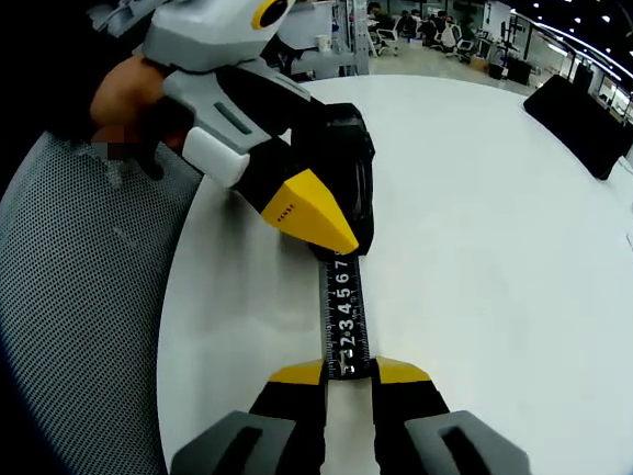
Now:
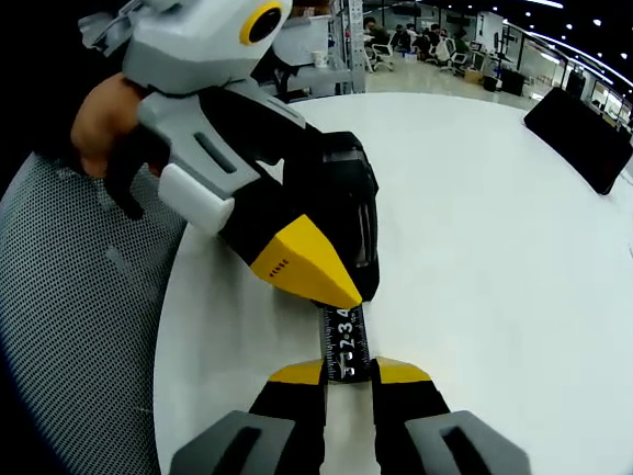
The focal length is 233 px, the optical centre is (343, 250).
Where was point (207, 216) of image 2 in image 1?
[226, 169]
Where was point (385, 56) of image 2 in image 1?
[390, 41]
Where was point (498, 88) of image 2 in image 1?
[504, 76]
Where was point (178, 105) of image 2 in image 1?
[198, 81]
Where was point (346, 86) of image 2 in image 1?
[349, 69]
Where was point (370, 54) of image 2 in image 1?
[374, 38]
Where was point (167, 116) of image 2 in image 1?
[190, 89]
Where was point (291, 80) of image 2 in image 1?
[295, 63]
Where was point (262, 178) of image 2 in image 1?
[273, 139]
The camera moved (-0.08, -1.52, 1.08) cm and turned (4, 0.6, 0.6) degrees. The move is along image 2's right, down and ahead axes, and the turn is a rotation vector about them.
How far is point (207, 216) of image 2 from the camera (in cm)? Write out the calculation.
Same point in image 1: (226, 169)
Lens distortion: too large to triangulate
Depth ~ 8.0 cm
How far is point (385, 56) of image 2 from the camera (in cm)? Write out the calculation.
Same point in image 1: (390, 41)
Lens distortion: too large to triangulate
Depth ~ 323.4 cm
